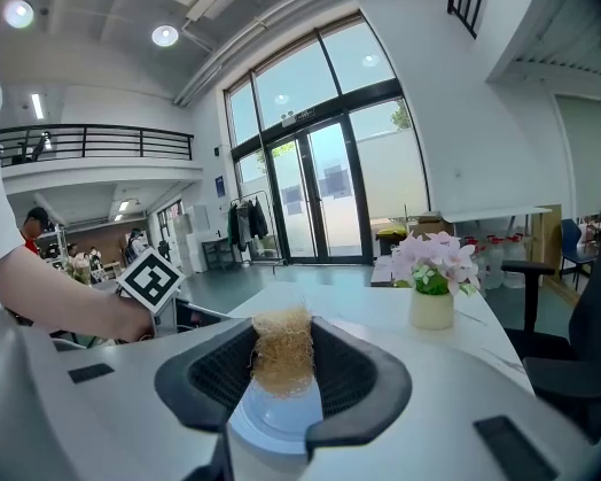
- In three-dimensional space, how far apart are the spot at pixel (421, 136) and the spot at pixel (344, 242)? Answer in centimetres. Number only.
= 188.5
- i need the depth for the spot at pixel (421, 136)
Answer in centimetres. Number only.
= 174.0
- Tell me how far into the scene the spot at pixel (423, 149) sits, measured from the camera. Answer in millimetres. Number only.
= 1809
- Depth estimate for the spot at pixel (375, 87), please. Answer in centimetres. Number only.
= 196.3
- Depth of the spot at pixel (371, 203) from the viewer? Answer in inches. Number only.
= 98.0
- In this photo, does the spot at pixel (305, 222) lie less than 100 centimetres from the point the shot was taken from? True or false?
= false
